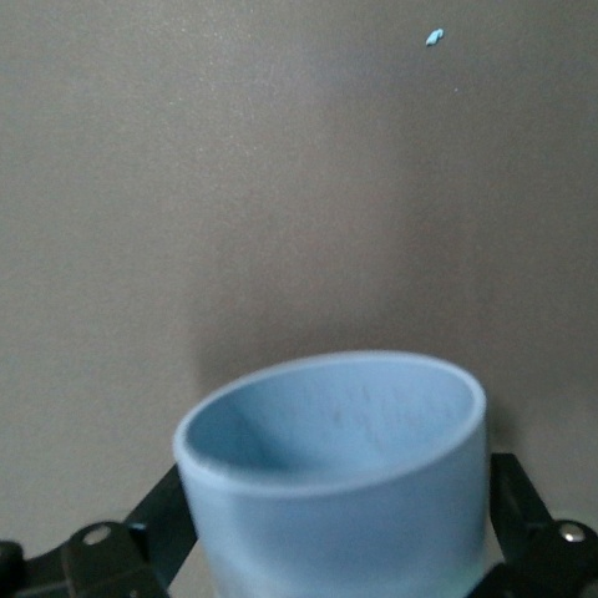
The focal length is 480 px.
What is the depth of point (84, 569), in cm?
9.6
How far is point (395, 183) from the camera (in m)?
0.177
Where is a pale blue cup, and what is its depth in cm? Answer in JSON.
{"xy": [334, 470], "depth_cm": 16.7}
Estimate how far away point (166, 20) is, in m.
0.180
